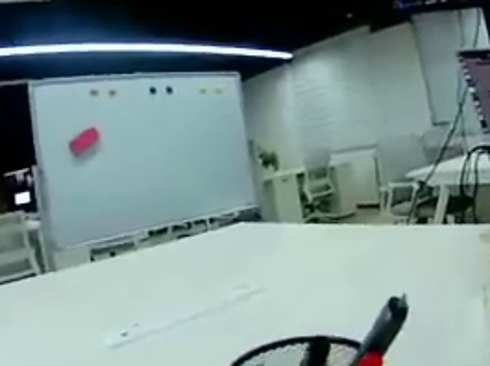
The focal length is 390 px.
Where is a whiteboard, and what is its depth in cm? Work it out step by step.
Position in the image: (165, 161)
Edge pixels: (131, 76), (152, 226)
Size in the image = sqrt((152 - 131)^2 + (226 - 76)^2) = 151 px
True size ≈ 57.6 cm
Distance from the camera = focal length * true size / size in the image = 390 * 57.6 / 151 = 148.8 cm
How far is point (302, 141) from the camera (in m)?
6.13
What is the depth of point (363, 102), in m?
5.26
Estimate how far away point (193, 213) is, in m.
1.53
